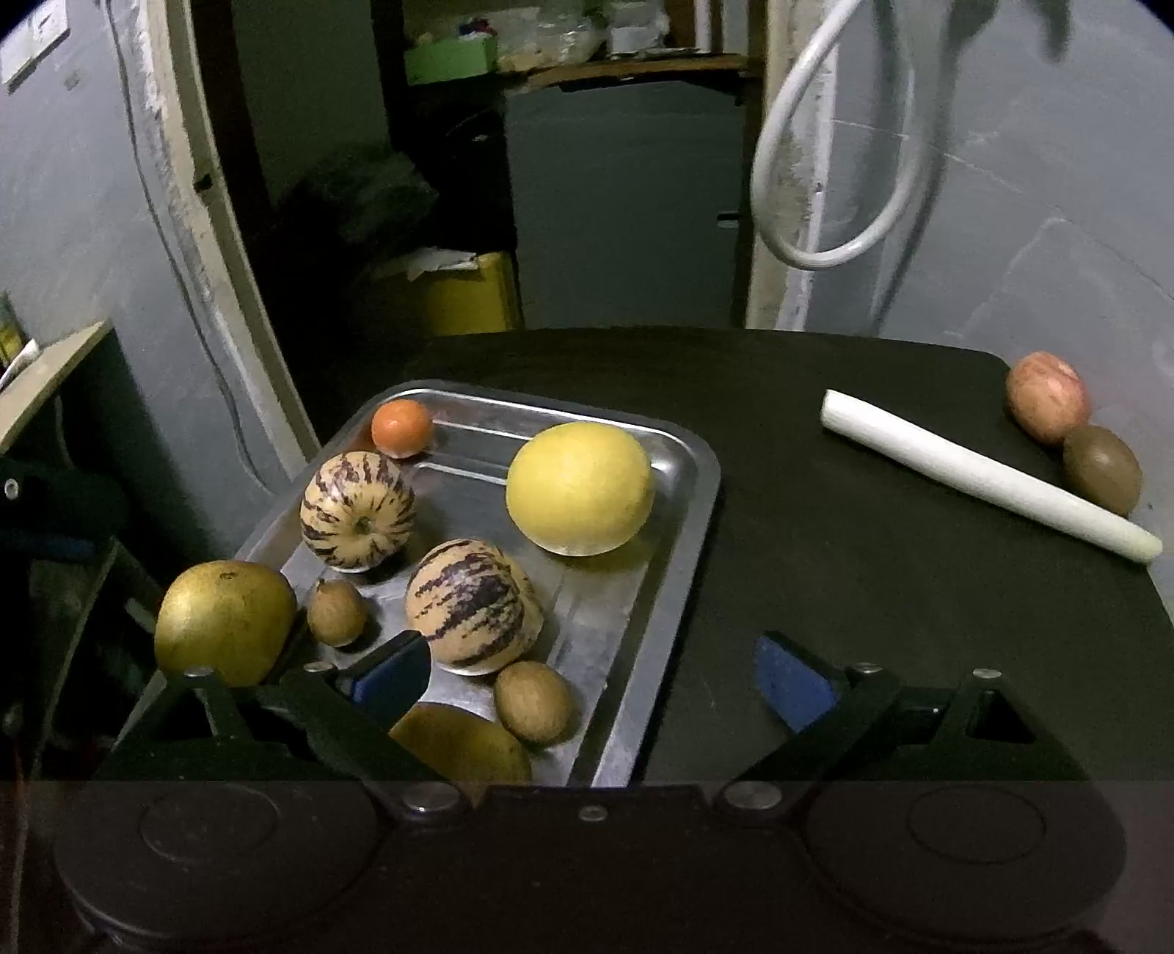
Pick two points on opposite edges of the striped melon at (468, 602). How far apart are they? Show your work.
True size: about 4.8 cm
Edges: (431, 551), (513, 662)
Apparent size = sqrt((513 - 431)^2 + (662 - 551)^2) = 138 px
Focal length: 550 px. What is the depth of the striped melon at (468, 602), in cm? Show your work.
Depth = focal length * true size / apparent size = 550 * 4.8 / 138 = 19.1 cm
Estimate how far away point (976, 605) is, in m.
0.214
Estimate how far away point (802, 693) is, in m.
0.112
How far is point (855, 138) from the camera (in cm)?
45.2
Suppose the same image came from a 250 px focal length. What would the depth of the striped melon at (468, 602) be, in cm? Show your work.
Depth = focal length * true size / apparent size = 250 * 4.8 / 138 = 8.7 cm
